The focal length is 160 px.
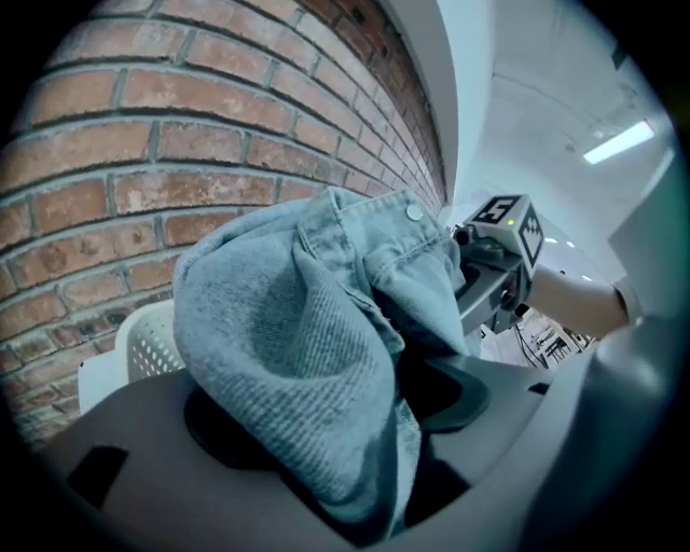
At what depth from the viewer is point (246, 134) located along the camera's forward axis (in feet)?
0.526

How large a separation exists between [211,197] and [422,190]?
3.642ft

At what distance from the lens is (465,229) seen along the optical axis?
16.9cm

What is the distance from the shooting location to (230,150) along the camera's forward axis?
0.522ft

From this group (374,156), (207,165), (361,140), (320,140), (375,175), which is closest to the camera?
(207,165)

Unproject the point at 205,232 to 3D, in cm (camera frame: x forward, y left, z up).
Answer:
(19.3, 20.3, 5.9)

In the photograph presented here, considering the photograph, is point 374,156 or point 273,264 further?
point 374,156

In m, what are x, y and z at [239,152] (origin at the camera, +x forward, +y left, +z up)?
(0.171, 0.142, 0.165)

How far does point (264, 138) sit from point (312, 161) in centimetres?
10.4

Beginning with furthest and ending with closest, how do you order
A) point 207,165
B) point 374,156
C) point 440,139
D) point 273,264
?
1. point 440,139
2. point 374,156
3. point 207,165
4. point 273,264

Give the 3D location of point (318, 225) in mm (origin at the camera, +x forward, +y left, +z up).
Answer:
(112, 17, 33)

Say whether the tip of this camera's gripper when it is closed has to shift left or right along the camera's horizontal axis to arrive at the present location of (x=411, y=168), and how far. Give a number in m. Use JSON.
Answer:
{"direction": "right", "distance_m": 0.297}

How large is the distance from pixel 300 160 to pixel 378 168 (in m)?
0.299

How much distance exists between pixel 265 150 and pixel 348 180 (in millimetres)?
229

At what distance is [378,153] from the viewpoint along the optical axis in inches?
15.91

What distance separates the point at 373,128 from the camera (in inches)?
12.89

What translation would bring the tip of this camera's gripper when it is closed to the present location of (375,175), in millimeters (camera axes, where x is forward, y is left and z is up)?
(346, -93, 356)

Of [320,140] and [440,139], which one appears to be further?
[440,139]

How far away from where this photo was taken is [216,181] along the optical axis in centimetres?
16.9

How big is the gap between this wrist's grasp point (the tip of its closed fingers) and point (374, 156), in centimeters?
48.5

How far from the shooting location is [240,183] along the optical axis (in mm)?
198

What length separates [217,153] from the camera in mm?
149

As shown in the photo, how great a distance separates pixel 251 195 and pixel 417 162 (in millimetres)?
764

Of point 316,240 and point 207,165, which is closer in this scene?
point 316,240

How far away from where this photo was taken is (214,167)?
0.513 feet

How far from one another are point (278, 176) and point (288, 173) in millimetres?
20
